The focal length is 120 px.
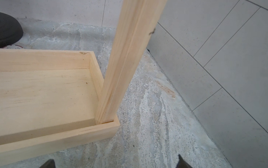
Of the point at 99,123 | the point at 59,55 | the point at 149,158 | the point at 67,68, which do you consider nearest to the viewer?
the point at 99,123

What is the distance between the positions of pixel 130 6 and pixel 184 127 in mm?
230

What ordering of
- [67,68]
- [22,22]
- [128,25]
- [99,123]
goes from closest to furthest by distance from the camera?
[128,25]
[99,123]
[67,68]
[22,22]

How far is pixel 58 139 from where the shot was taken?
0.389ft

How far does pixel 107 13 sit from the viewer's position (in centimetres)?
40.5

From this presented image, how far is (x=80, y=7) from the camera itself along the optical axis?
0.36 meters

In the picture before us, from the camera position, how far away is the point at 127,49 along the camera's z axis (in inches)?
3.55

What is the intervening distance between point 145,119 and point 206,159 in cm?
11.5

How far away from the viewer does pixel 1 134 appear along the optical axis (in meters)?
0.12

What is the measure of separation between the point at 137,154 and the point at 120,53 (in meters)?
0.14

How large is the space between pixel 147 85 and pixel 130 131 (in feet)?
0.40

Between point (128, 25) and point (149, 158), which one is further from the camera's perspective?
point (149, 158)

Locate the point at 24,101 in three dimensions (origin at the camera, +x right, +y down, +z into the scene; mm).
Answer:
(-163, 23, 158)

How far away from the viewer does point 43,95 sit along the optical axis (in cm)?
17.5

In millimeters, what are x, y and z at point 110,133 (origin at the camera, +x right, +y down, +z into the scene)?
(-34, 65, 165)

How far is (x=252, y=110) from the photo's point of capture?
0.852 feet

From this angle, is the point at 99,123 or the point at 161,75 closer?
the point at 99,123

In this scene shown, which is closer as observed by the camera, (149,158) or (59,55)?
(149,158)

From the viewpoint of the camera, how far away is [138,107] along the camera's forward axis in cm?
23.7

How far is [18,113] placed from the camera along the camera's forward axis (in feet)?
0.47

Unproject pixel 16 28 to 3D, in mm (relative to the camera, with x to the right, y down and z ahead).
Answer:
(-254, -112, 236)

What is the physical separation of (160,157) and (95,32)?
0.34 m

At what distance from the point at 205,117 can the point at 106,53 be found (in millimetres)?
289
